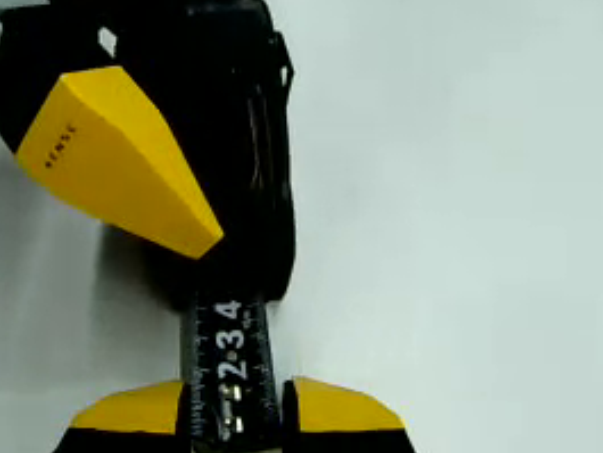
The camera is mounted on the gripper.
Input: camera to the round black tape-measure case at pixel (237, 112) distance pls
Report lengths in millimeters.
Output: The depth is 120 mm.
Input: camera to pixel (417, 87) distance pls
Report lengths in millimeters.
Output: The depth is 223 mm.
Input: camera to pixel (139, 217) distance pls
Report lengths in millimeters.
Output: The depth is 111 mm.
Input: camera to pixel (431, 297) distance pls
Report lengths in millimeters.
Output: The depth is 160 mm.
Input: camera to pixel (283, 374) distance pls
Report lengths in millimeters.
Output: The depth is 144 mm.
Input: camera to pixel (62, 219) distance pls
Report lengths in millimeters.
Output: The depth is 178 mm.
